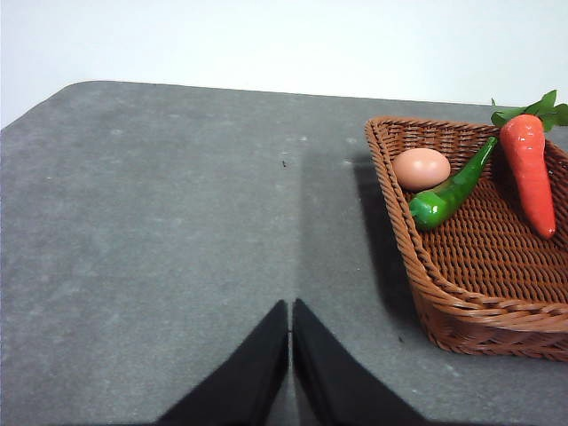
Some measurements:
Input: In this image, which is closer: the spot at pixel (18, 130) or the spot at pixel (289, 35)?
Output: the spot at pixel (18, 130)
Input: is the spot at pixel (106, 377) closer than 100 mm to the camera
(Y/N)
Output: N
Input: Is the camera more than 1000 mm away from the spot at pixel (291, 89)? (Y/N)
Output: N
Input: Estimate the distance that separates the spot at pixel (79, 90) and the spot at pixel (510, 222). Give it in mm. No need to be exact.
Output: 658 mm
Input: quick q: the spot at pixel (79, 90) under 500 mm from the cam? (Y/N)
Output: N
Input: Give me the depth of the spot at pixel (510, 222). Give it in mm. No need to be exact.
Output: 384 mm
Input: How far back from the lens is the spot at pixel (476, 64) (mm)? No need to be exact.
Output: 708 mm
